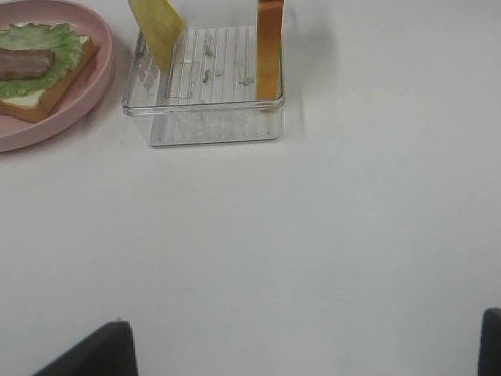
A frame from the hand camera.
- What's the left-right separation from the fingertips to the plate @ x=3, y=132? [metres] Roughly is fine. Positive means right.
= -0.26
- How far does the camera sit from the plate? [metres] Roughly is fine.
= 0.45
